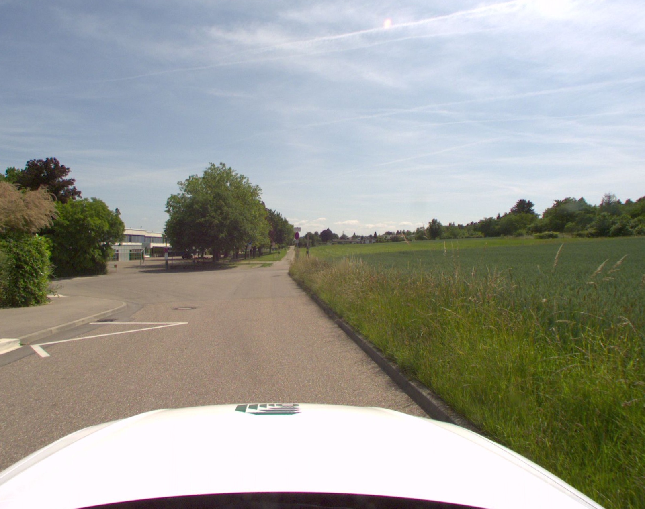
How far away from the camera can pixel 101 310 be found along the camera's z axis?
33.8ft

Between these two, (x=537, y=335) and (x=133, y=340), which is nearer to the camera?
(x=537, y=335)

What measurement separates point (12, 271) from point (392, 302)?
1109 centimetres

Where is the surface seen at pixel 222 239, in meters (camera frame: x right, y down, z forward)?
(-12.90, -1.91, 47.78)

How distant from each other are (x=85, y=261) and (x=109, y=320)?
38162 mm

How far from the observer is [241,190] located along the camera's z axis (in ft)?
205

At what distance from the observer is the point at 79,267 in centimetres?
4078

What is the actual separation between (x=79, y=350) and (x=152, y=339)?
1.33m

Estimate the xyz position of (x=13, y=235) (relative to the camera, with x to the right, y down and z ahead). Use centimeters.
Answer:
(-1048, -62, 1169)

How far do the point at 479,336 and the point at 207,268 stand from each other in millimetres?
49363

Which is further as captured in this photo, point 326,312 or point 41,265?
point 41,265

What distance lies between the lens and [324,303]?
1152 centimetres

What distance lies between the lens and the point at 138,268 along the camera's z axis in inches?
2231

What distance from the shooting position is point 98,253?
139ft

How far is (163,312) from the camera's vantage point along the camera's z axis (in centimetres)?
1089

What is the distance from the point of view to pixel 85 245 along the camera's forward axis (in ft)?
129

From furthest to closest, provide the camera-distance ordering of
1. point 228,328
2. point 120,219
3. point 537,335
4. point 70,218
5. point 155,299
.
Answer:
point 120,219 → point 70,218 → point 155,299 → point 228,328 → point 537,335

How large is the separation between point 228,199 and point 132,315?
4353cm

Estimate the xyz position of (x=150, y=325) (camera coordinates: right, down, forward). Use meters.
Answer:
(-3.99, 1.61, 8.43)

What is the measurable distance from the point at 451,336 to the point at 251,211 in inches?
2387

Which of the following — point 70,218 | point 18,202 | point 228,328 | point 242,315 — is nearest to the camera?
point 228,328

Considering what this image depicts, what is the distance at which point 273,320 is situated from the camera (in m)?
9.51

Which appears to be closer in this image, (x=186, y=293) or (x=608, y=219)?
(x=186, y=293)
